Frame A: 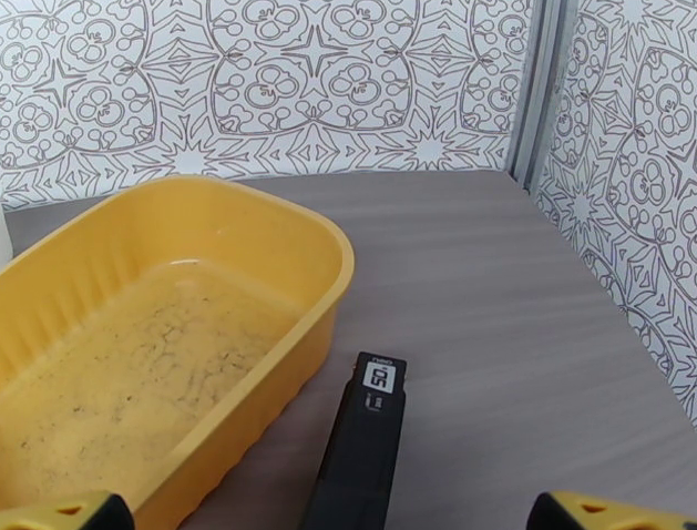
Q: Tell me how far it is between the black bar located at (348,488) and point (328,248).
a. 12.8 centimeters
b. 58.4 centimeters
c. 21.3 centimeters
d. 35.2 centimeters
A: a
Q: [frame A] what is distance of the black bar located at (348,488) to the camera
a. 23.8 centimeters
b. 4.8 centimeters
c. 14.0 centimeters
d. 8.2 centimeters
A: c
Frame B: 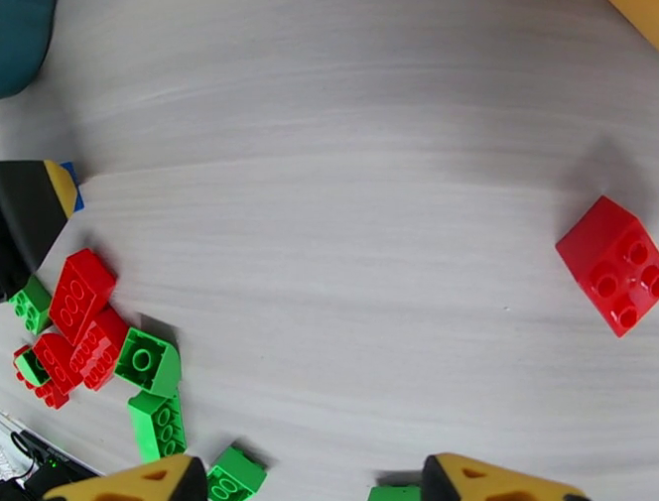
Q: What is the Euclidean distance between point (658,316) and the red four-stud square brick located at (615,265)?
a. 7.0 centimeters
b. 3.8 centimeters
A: a
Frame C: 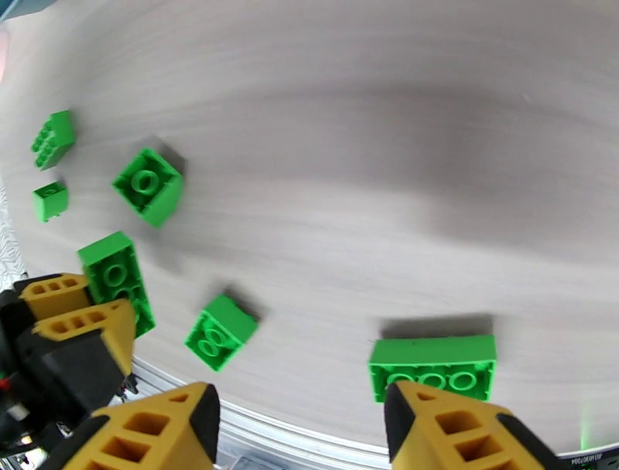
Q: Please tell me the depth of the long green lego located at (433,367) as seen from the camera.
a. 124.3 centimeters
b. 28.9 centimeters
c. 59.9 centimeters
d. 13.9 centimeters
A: d
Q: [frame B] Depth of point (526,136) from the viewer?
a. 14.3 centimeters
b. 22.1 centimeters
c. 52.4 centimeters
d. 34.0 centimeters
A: a
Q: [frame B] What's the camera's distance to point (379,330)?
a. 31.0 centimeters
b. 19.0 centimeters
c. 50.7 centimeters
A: b
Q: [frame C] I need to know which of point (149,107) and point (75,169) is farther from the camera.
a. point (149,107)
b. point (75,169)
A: b
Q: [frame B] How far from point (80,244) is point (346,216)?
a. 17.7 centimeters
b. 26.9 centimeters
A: a
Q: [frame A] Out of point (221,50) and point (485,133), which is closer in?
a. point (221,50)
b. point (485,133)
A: a
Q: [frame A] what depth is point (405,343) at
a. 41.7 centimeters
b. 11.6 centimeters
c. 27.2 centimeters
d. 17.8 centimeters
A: c
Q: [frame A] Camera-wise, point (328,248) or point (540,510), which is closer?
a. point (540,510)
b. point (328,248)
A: a
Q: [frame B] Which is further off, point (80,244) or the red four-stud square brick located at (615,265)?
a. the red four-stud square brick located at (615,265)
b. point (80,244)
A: b
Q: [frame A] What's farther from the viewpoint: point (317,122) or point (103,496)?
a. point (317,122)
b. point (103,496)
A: a
